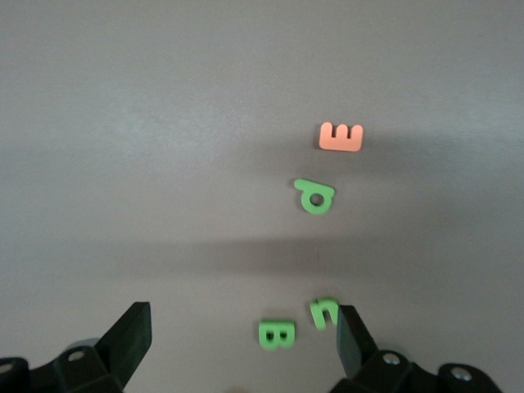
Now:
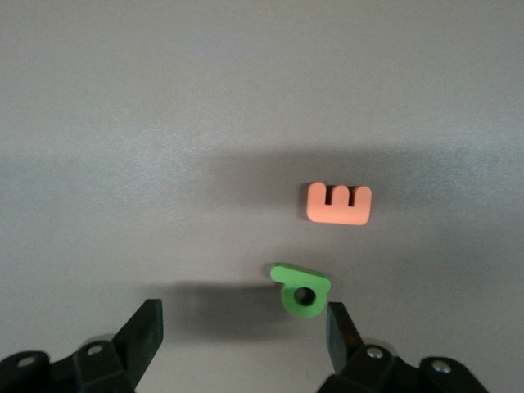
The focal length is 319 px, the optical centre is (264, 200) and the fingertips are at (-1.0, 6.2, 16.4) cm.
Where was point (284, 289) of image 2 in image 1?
[303, 194]
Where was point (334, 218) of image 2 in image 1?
[337, 146]
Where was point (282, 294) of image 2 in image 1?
[302, 198]
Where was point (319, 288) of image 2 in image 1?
[326, 193]
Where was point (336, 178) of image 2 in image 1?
[339, 119]
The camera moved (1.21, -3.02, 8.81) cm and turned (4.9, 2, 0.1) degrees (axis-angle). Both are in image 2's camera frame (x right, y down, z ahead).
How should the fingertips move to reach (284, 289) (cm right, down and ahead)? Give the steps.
Same point in image 1: (303, 194)
Lens distortion: small
With the camera's turn undone = (303, 194) rotated by (-4.9, -2, -0.1) degrees = (292, 221)
Parallax in y = 221 - 289 = -68 px
Pixels from centre = 221 - 200 = 21 px
Depth = (focal length * move down - pixels from centre * move ahead) / parallax = (319 * (-3.02) - 21 * 8.81) / (-68) = (-963.38 - 185.01) / (-68) = -1148.39 / (-68) = 16.9 cm
Right of the camera = (x - centre x) * depth / focal length = (284 - 264) * 16.9 / 319 = 1.1 cm
Down from the camera = (y - centre y) * depth / focal length = (289 - 200) * 16.9 / 319 = 4.7 cm
From the fingertips = (right, down, depth) - fingertips = (1.1, 4.7, 16.9) - (-1.0, 6.2, 16.4) = (2.1, -1.5, 0.5) cm
Between the fingers? maybe
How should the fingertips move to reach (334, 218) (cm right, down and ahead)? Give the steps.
Same point in image 1: (337, 146)
Lens distortion: small
With the camera's turn undone = (337, 146) rotated by (-4.9, -2, -0.1) degrees = (325, 174)
Parallax in y = 174 - 218 = -44 px
Pixels from centre = 174 - 200 = -26 px
Depth = (focal length * move down - pixels from centre * move ahead) / parallax = (319 * (-3.02) - (-26) * 8.81) / (-44) = (-963.38 - (-229.06)) / (-44) = -734.32 / (-44) = 16.7 cm
Right of the camera = (x - centre x) * depth / focal length = (334 - 264) * 16.7 / 319 = 3.7 cm
Down from the camera = (y - centre y) * depth / focal length = (218 - 200) * 16.7 / 319 = 0.9 cm
From the fingertips = (right, down, depth) - fingertips = (3.7, 0.9, 16.7) - (-1.0, 6.2, 16.4) = (4.7, -5.3, 0.3) cm
Between the fingers? no
